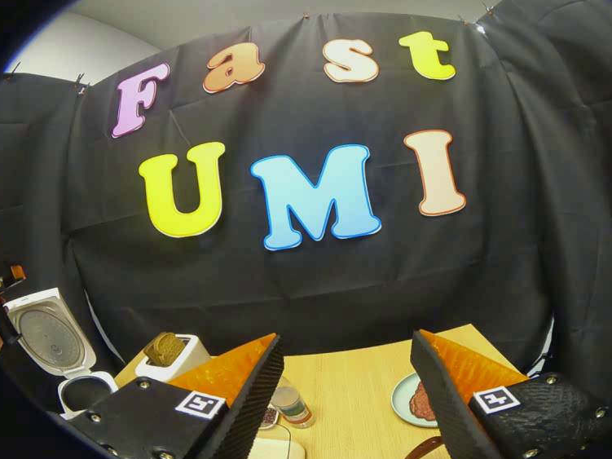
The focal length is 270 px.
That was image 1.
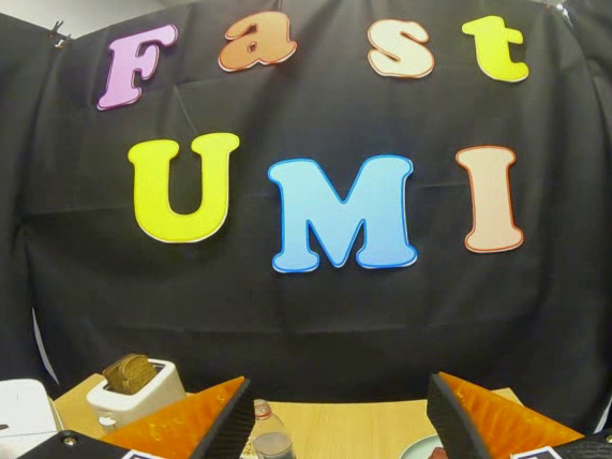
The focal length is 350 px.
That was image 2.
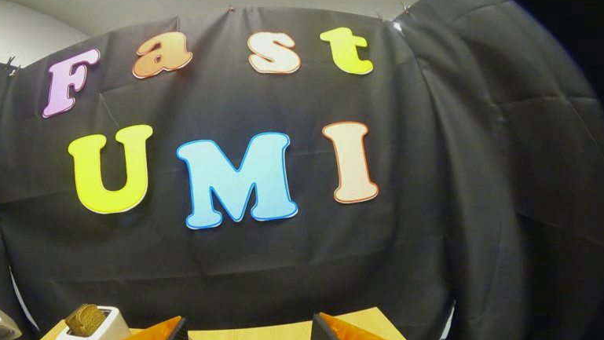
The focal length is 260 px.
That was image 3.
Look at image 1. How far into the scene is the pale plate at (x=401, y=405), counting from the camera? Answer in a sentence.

In camera coordinates, the pale plate at (x=401, y=405) has a depth of 38.5 centimeters.

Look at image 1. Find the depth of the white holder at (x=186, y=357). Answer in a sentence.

Relative to the camera, the white holder at (x=186, y=357) sits at a depth of 50.0 centimeters.

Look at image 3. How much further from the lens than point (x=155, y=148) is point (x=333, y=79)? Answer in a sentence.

The depth offset of point (x=333, y=79) relative to point (x=155, y=148) is 17.1 centimeters.

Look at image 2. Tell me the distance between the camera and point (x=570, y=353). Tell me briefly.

The camera is separated from point (x=570, y=353) by 65.8 centimeters.

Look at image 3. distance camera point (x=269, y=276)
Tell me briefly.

The camera sees point (x=269, y=276) at a depth of 71.6 centimeters.

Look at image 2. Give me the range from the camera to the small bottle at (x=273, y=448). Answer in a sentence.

The small bottle at (x=273, y=448) is at a depth of 41.1 centimeters.

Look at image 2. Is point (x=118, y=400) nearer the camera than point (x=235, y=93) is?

yes

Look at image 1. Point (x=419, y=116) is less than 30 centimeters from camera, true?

no

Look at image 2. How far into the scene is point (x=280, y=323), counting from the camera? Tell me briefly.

Along the camera's viewing axis, point (x=280, y=323) is 83.1 centimeters out.

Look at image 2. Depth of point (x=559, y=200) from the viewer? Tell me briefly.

The range from the camera to point (x=559, y=200) is 71.9 centimeters.

